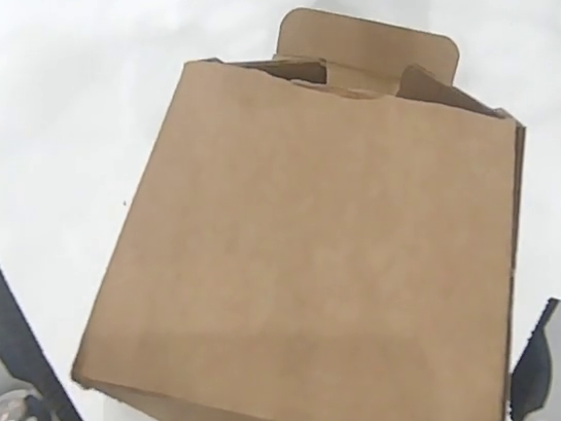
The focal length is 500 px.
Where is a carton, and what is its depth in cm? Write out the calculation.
Position in the image: (310, 264)
Opposite edges: (135, 193), (514, 278)
Apparent span = √((514 − 135)² + (278 − 193)²) = 388 px
Actual span ≈ 8.4 cm
Distance = focal length × actual span ÷ apparent span = 500 × 8.4 ÷ 388 = 10.8 cm
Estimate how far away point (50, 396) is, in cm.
8.9
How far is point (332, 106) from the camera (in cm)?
11.8
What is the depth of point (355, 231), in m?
0.105
